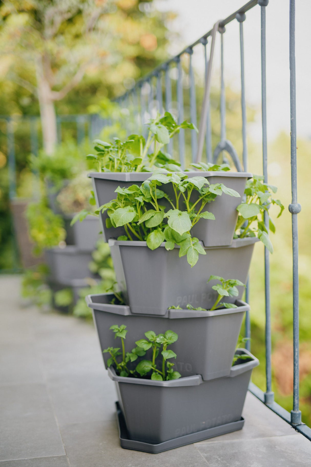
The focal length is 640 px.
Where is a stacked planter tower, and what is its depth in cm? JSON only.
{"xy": [193, 328], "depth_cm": 132.5}
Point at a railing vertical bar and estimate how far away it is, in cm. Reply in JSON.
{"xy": [243, 104], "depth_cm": 151.0}
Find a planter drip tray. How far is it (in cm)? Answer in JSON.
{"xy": [174, 441], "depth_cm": 134.9}
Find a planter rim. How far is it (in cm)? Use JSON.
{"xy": [149, 174], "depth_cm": 133.4}
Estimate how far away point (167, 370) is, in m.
1.351
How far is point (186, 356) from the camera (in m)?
1.343
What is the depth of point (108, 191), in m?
1.383
